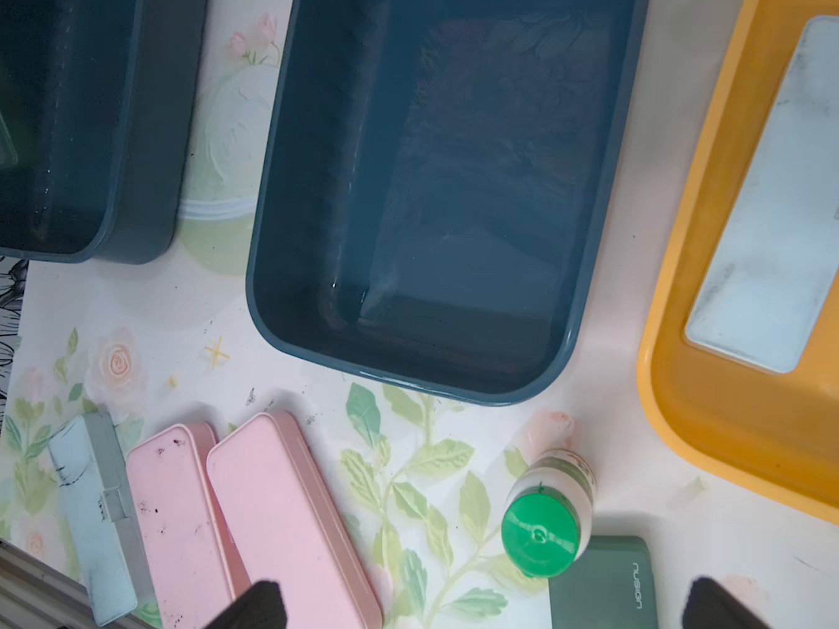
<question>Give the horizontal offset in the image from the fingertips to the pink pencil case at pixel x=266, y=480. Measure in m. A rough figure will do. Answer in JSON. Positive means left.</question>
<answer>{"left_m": 0.19}</answer>
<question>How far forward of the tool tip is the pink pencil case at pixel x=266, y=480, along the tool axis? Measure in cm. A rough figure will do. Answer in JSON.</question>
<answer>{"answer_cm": 21}</answer>
